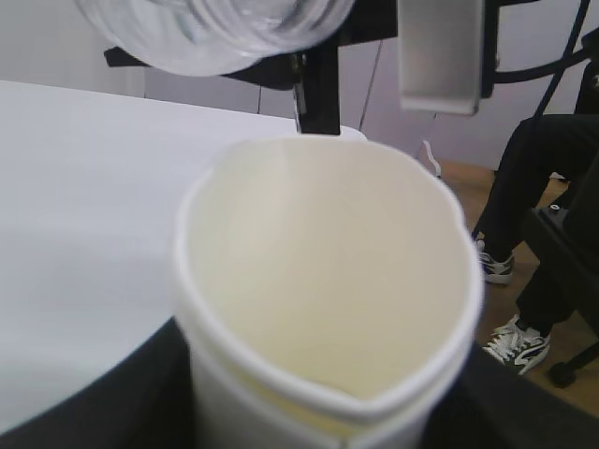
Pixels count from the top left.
Tell me how far into the scene the surface at 579,402 sits, measured from the camera. In camera coordinates, the surface at 579,402 has a depth of 109.3 centimetres.
depth of the surface at 222,304 In camera coordinates, the surface at 222,304 has a depth of 11.8 centimetres.
Which is the closer of the two, the surface at 376,70 or the surface at 445,121? Looking at the surface at 376,70 and the surface at 445,121, the camera sits closer to the surface at 376,70.
Depth reading at the surface at 523,345? The scene depth at the surface at 523,345 is 110.0 centimetres.
The surface at 506,93 or the surface at 595,287, farther from camera? Checking the surface at 506,93 against the surface at 595,287, the farther from the camera turns out to be the surface at 506,93.
